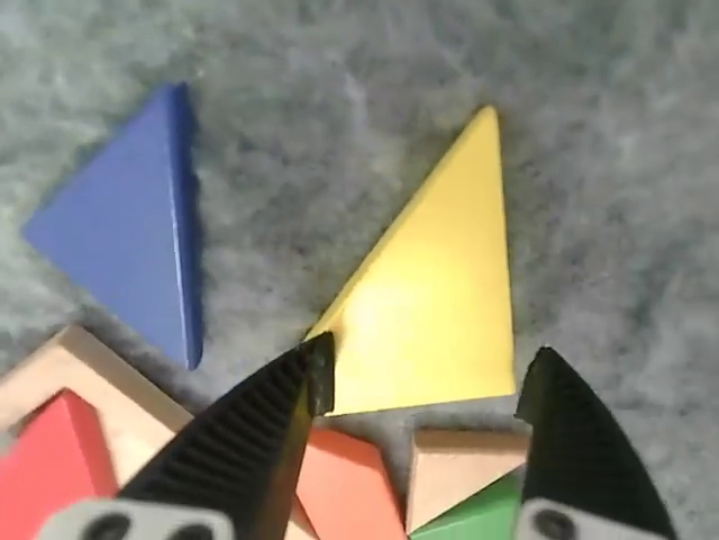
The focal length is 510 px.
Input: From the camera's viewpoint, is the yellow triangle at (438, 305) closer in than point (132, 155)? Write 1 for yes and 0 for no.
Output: 0
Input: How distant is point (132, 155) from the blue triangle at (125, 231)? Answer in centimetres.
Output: roughly 1.7 centimetres
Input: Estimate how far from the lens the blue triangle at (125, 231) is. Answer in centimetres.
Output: roughly 10.9 centimetres
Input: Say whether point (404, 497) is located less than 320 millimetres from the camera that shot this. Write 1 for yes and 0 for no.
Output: 1
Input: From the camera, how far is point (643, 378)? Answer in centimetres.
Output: roughly 13.5 centimetres
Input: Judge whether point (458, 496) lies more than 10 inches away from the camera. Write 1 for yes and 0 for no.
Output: 0
